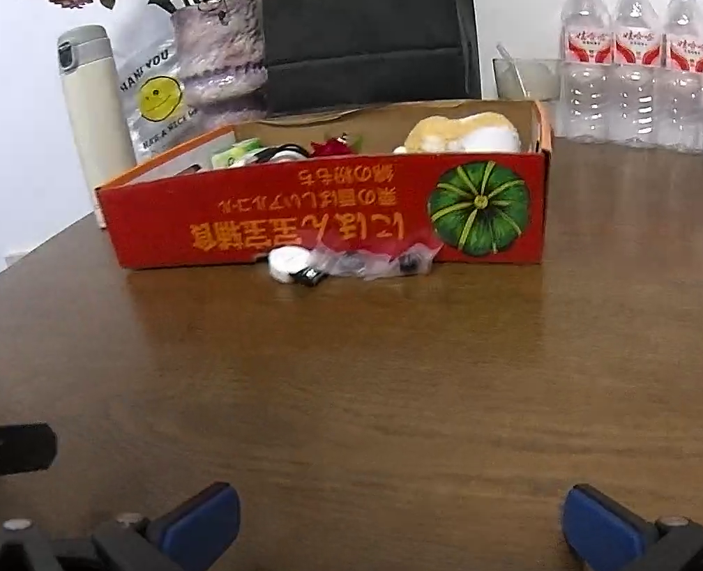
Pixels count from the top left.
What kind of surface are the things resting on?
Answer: They are resting on a brown wood-grain tabletop.
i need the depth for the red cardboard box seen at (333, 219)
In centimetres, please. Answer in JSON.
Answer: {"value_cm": 32.6}
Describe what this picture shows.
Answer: A gripper's blue-padded fingers face an open red box of assorted items, with small objects in front of it and a cream flask, a dark chair back and clear bottles with red labels behind.
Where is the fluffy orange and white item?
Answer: In the red cardboard box
